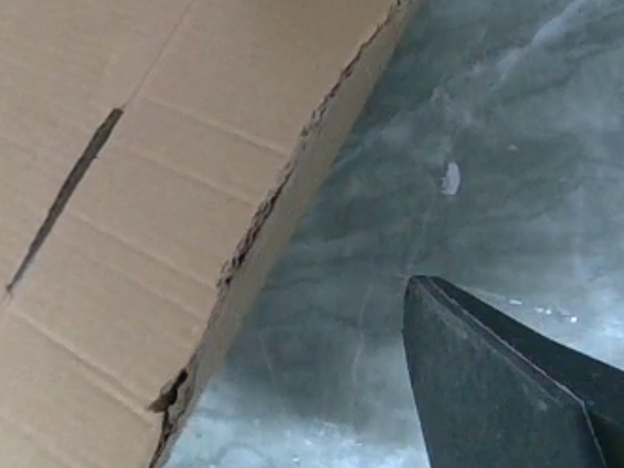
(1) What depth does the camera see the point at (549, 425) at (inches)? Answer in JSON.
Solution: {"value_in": 3.6}
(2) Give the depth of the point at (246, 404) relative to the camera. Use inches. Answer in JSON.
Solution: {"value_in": 10.8}
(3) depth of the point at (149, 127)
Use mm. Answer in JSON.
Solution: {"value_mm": 221}
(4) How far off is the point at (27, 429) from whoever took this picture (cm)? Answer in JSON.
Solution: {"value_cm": 19.6}
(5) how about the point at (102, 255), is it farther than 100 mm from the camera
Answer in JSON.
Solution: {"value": true}
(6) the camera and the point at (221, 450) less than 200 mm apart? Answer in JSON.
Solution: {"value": false}
